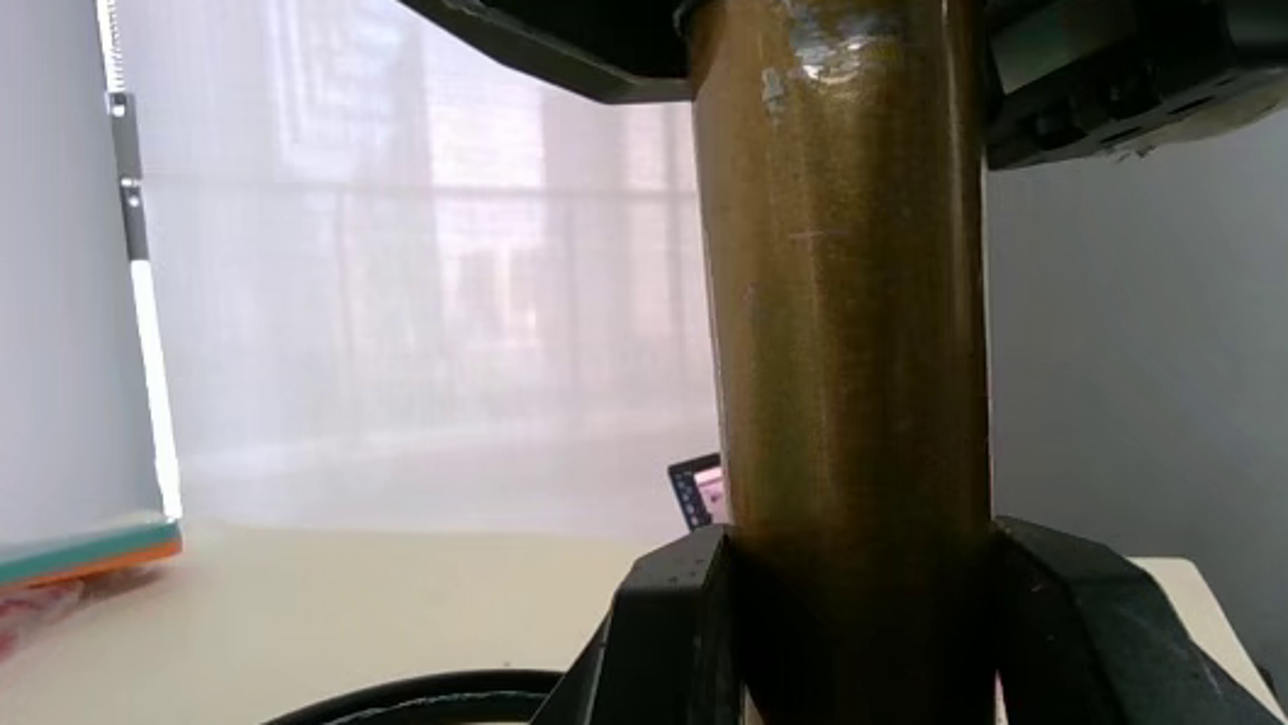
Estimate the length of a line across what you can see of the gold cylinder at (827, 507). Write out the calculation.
True size ≈ 2.4 cm
Opposite edges: (734, 510), (987, 502)
Apparent size = √((987 - 734)² + (510 - 502)²) = 253 px
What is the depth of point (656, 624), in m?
0.075
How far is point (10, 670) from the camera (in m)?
0.499
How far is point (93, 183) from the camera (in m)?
0.857
